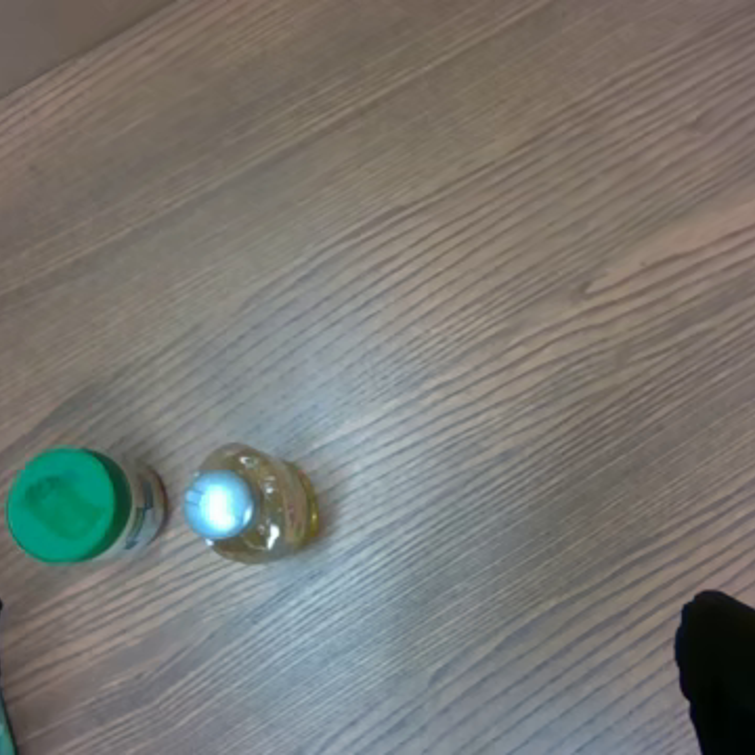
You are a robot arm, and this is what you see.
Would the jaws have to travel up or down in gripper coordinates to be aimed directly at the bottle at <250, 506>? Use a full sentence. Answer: In the gripper's own frame, the vertical direction toward the bottle at <250, 506> is down.
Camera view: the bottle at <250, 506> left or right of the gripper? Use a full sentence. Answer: Relative to the gripper, the bottle at <250, 506> is on the left.
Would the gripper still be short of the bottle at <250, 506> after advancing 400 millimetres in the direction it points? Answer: Nope
